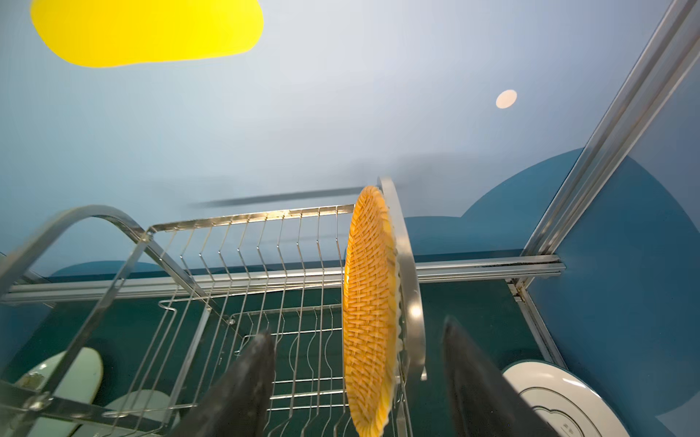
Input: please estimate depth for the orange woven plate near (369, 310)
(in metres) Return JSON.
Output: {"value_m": 0.208}
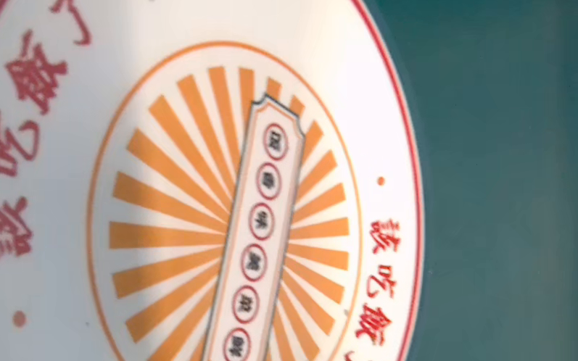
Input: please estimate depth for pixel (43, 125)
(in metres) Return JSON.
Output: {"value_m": 0.109}
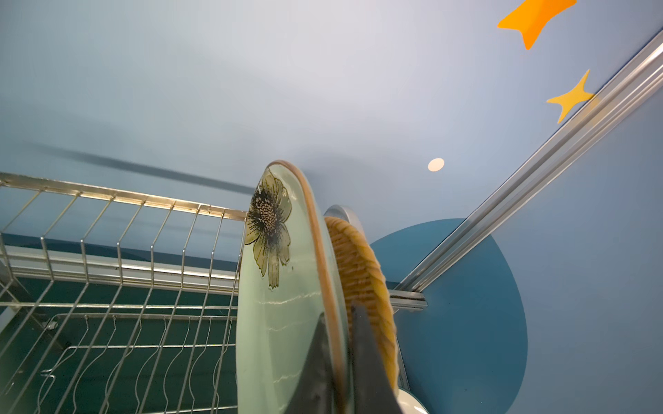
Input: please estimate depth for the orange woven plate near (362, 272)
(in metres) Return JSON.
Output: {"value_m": 0.106}
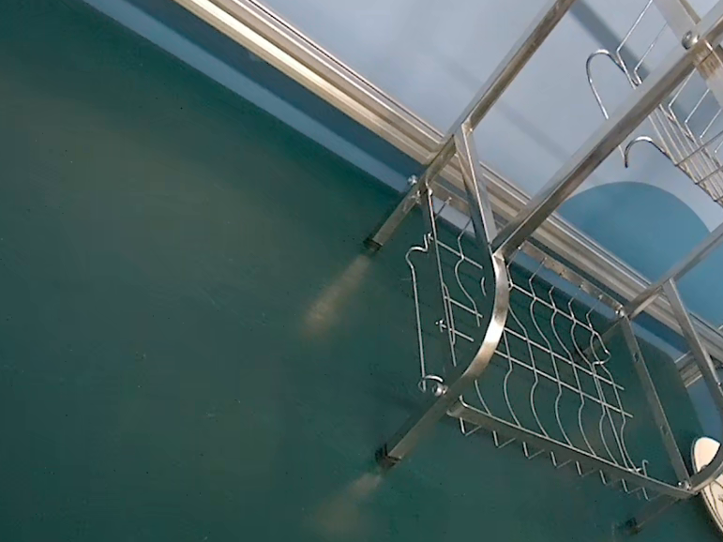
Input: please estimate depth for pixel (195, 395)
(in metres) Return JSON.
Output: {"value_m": 0.414}
